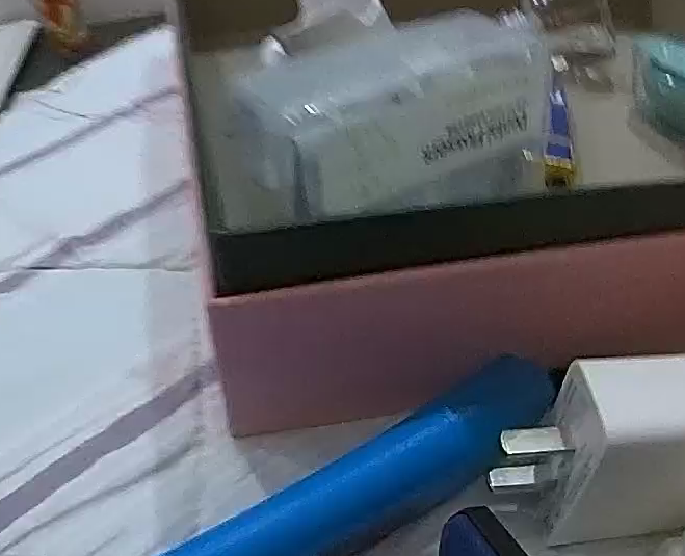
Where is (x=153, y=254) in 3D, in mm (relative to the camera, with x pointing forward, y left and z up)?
(191, 58, 8)

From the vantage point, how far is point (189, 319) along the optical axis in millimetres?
172

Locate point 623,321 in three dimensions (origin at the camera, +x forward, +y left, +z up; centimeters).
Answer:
(14.9, -7.1, -0.9)

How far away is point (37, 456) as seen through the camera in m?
0.135

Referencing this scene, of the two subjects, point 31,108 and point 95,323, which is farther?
point 31,108

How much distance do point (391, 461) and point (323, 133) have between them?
68 millimetres

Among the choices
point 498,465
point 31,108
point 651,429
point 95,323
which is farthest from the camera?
point 31,108

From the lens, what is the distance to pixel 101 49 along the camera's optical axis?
1.053 metres

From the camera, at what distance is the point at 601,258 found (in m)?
0.132

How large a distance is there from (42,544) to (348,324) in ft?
0.266

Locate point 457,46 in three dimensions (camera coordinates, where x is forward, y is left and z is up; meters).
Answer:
(0.156, -0.032, 0.059)

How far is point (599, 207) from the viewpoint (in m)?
0.125

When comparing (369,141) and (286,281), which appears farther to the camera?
(369,141)

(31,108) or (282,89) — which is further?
(31,108)

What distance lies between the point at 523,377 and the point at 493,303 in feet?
0.061

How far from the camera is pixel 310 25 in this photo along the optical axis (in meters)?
0.180

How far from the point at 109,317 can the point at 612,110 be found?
22.5 cm

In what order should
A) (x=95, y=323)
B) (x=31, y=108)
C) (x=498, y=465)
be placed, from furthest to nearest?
(x=31, y=108) → (x=95, y=323) → (x=498, y=465)

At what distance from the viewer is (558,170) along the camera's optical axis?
0.199 metres

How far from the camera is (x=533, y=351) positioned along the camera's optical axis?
0.484 feet

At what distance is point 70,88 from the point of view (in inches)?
10.86

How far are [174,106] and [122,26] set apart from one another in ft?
3.388

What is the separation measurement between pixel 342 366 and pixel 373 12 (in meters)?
0.125
